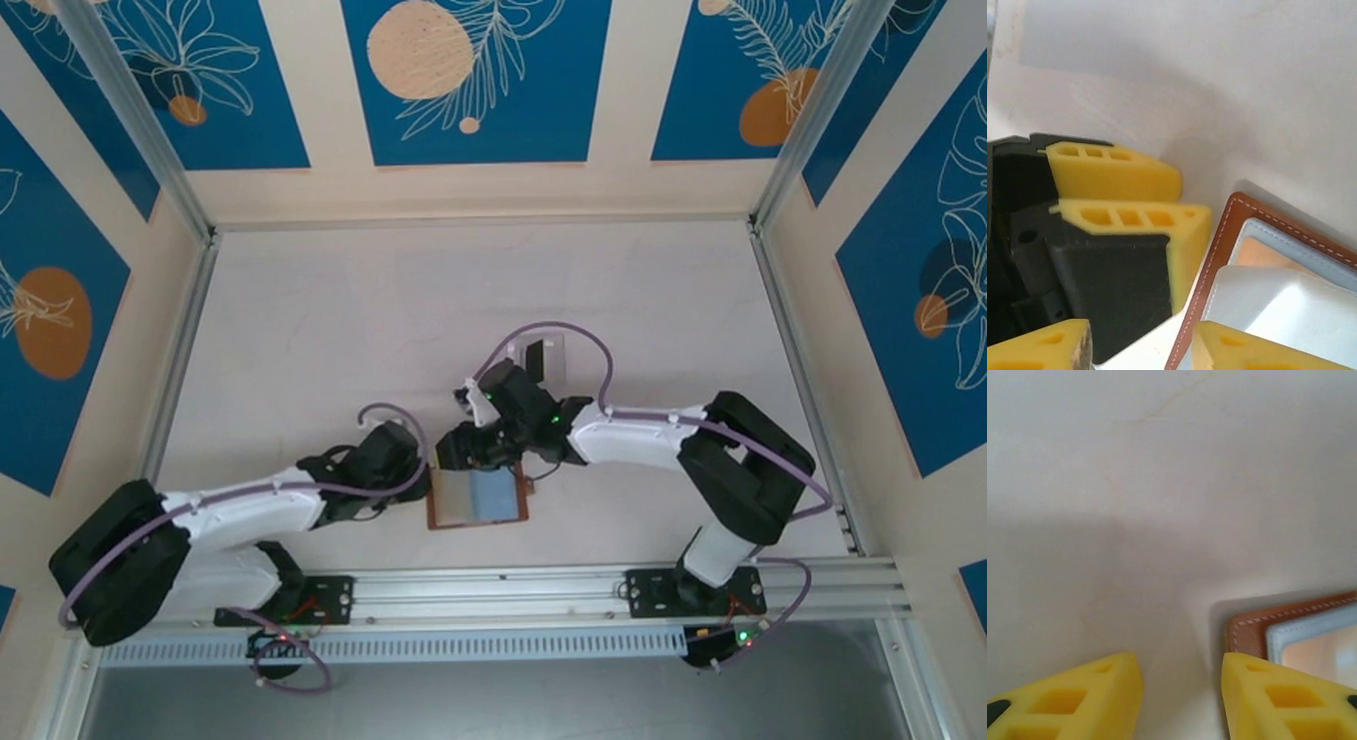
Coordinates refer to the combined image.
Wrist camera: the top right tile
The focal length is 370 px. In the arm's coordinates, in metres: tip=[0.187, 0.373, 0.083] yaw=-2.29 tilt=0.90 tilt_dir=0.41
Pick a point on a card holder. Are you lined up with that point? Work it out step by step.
Card holder: pixel (1290, 288)
Spot straight below the gripper: (1277, 280)
Gap right in the picture: about 0.003 m
Gap up in the picture: about -0.004 m
Picture right, in the arm's axes = (cos(yaw), sin(yaw)) = (cos(-2.29), sin(-2.29)) = (-0.659, -0.752)
Picture up, in the arm's axes = (-sin(yaw), cos(yaw)) = (0.752, -0.659)
Move = gap right * picture right + gap up * picture up = 0.003 * (-0.659, -0.752) + (-0.004) * (0.752, -0.659) = (-0.005, 0.000) m
Goal = tip + move = (0.187, 0.373) + (-0.005, 0.000) = (0.182, 0.373) m
Length of the move = sqrt((-0.005)^2 + 0.000^2) = 0.005 m
Lined up (within 0.02 m)? 0.005 < 0.02, so yes
